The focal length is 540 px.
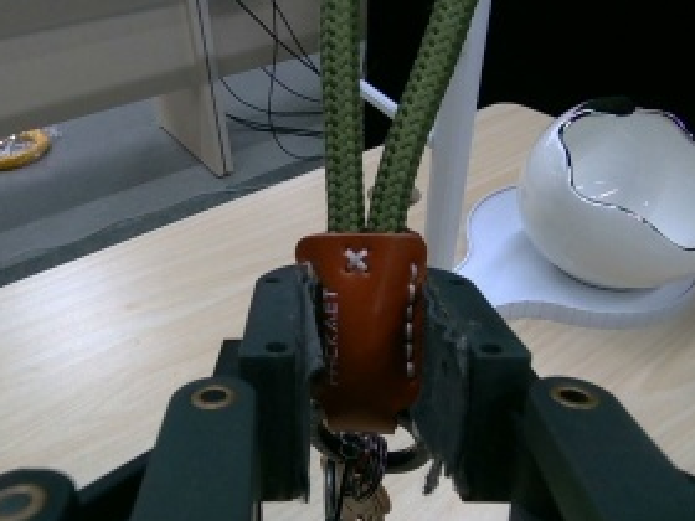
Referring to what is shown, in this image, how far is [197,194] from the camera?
175.6 centimetres

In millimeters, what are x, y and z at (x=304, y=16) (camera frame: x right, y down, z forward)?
(-142, -786, 1742)

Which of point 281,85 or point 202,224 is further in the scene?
point 281,85

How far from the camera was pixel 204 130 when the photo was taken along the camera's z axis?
1.78 m

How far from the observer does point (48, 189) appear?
70.76 inches

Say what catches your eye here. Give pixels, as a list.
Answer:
- white eggshell-shaped bowl [629, 199]

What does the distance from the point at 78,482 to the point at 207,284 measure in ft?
0.56

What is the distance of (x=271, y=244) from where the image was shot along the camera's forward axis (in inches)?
17.88

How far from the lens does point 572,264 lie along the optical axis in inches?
14.26

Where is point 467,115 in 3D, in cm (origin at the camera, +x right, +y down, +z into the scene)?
(6.2, -7.5, 28.4)

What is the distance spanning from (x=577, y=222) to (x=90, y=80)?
4.829 ft

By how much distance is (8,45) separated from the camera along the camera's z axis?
1292 millimetres

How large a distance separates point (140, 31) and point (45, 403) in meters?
1.40

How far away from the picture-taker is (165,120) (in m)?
2.07

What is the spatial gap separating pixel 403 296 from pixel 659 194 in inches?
15.11

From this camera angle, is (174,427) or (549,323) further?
(549,323)

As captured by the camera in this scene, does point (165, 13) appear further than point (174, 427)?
Yes

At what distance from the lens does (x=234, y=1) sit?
1580mm
